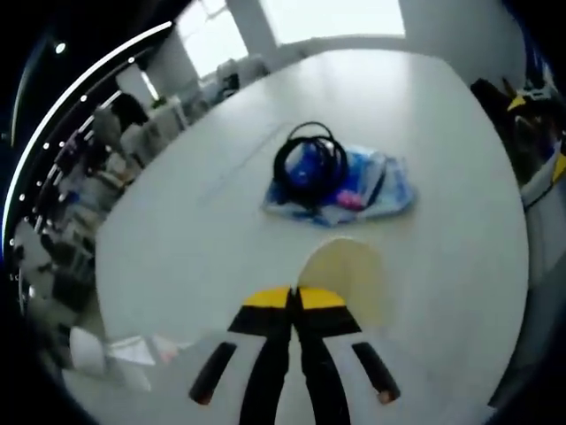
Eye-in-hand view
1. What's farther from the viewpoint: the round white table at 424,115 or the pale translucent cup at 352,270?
the round white table
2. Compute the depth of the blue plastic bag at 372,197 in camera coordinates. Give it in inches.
8.8 in
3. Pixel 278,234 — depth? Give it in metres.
0.248 m
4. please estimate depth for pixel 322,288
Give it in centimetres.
10.6 cm
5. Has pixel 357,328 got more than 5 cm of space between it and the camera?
yes
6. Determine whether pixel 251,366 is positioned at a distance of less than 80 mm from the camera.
yes
